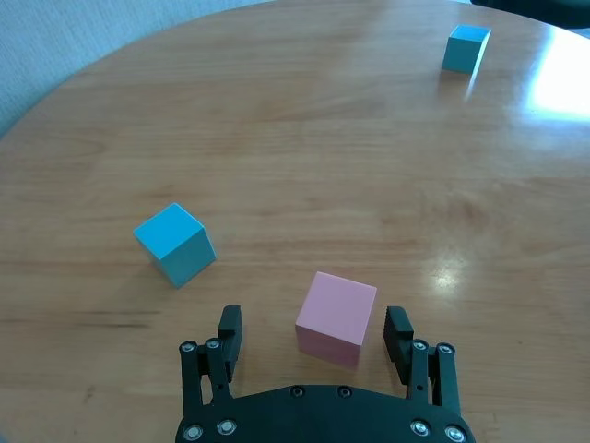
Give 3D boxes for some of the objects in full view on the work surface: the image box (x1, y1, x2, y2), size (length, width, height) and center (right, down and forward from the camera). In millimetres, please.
pink cube: [296, 272, 377, 367], [31, 29, 32], [20, 49, 173] mm
blue cube: [134, 203, 216, 288], [31, 31, 31], [-69, 16, 211] mm

